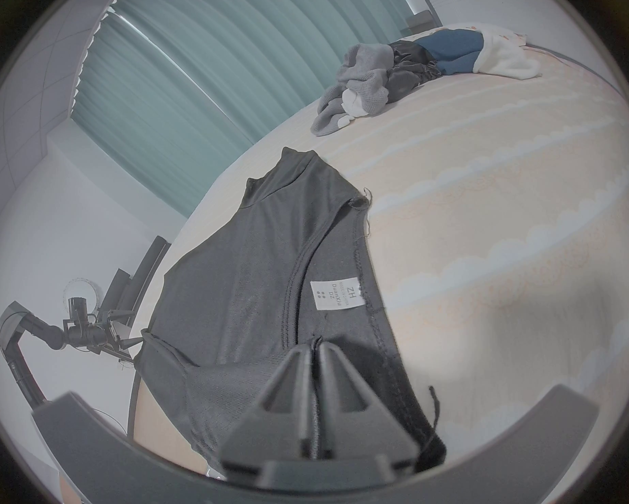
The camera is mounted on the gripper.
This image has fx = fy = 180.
Which is farther out, the point at (176,272) or the point at (370,324)? The point at (176,272)
Seen from the camera, which is farther off, the point at (335,279) or the point at (226,129)? The point at (226,129)
Depth estimate for the point at (225,272), please. Around 225 millimetres
What is the depth value of the point at (264,210)? Around 252 millimetres
Give me the depth of the point at (453,127). Around 137 millimetres
Roughly how far is the point at (335,279) from the point at (264,210) in the actual scene? Around 176 millimetres
